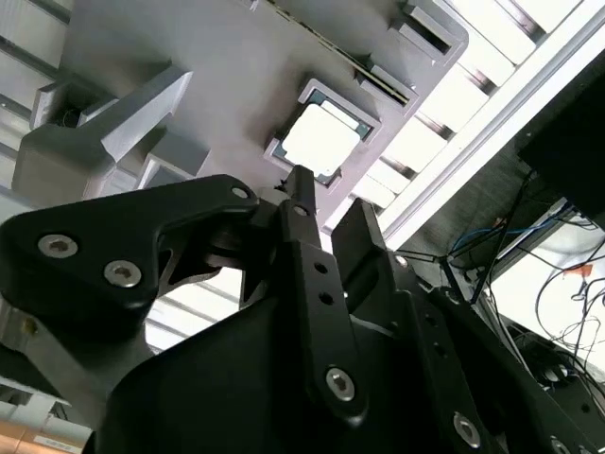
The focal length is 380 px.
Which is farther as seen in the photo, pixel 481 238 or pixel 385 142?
pixel 481 238

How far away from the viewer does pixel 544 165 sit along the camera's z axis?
41.17 inches

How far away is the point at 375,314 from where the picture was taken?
10.5 centimetres

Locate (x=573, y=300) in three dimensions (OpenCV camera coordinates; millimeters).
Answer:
(974, 267, 1325)

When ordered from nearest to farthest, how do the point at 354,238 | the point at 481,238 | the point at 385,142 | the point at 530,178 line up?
the point at 354,238 < the point at 385,142 < the point at 530,178 < the point at 481,238

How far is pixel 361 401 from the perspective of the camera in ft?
0.204

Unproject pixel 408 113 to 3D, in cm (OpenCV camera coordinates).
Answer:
(7.4, -7.7, 25.6)

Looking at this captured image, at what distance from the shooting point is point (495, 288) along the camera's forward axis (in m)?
1.303

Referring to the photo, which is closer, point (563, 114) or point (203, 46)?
point (203, 46)

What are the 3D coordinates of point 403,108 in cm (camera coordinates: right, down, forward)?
(6.3, -7.2, 23.0)

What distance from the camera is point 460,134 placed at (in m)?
0.271

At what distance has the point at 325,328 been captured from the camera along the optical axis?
7.3 centimetres

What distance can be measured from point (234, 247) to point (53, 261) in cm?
5.3

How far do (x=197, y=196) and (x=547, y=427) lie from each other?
97 millimetres

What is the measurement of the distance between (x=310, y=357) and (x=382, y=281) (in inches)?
2.06

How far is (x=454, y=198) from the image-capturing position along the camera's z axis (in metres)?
1.260

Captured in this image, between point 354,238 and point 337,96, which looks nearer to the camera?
point 354,238

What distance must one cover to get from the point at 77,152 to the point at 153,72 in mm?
135

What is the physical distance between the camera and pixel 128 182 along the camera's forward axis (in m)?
0.298

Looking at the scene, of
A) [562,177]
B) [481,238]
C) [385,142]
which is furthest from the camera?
[481,238]

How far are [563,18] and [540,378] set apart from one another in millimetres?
1914

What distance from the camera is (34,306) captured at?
0.065 meters

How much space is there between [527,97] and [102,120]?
263 mm
